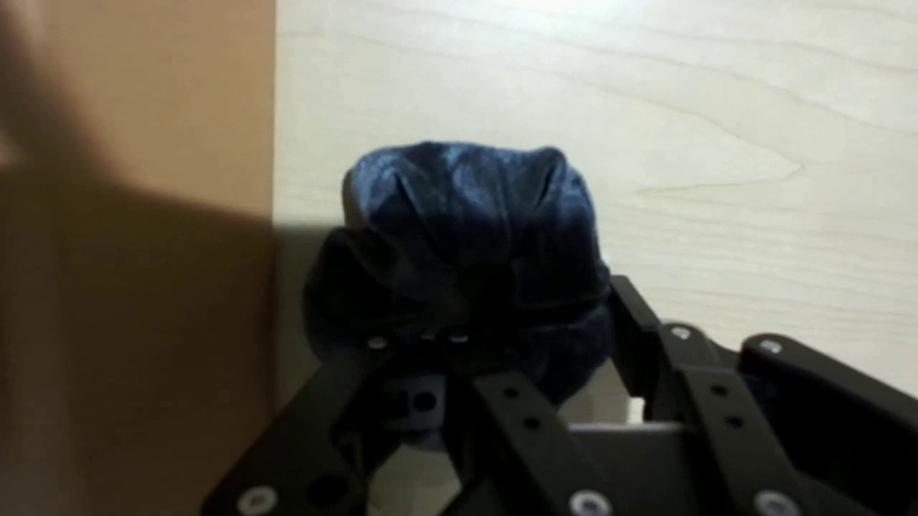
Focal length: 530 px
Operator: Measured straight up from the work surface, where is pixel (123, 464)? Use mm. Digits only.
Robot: 53
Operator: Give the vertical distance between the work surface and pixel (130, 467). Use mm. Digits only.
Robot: 52
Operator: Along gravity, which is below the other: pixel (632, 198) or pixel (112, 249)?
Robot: pixel (632, 198)
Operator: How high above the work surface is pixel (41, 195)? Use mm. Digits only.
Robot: 60
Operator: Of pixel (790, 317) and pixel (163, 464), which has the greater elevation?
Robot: pixel (163, 464)
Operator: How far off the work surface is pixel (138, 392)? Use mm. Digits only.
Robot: 49
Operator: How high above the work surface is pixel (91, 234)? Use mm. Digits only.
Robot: 55
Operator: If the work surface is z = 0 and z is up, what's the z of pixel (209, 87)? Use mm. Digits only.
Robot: 26
